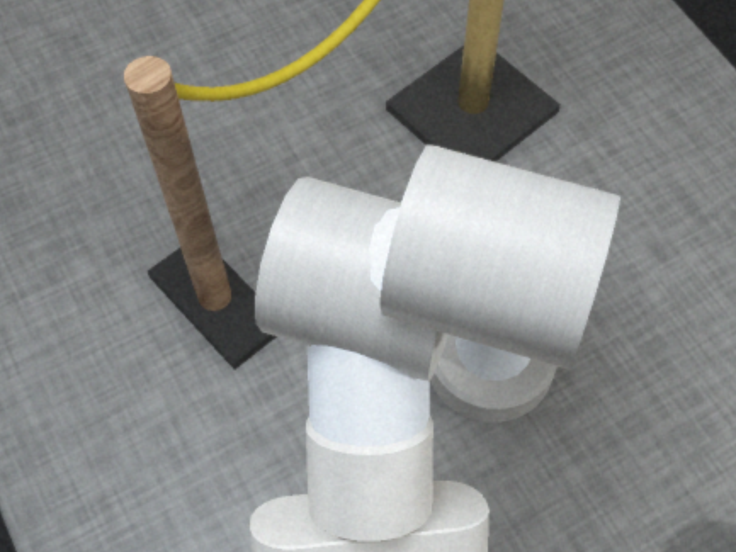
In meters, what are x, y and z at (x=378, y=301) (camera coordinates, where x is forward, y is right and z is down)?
(0.427, 0.004, 0.011)

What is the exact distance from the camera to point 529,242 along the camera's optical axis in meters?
0.39

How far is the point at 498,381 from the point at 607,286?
0.14 m

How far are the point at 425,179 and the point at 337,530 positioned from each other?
178 millimetres

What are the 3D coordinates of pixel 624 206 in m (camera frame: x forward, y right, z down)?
(0.849, 0.212, -0.058)

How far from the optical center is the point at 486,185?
39.5cm

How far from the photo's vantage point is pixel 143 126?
0.59 meters

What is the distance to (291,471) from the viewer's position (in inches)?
29.27

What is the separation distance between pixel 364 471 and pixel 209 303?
1.129ft

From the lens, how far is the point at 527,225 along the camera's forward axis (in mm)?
387

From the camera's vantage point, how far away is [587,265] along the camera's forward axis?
38.1 cm

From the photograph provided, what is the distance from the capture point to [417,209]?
1.286ft

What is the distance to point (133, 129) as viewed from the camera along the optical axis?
0.89 meters

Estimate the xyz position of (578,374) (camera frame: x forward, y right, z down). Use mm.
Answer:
(777, 160, 75)

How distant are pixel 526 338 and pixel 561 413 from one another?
0.38 meters

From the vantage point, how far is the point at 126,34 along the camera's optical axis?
0.94 meters

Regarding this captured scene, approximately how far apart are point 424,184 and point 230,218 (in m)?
0.47

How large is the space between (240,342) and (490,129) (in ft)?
0.91
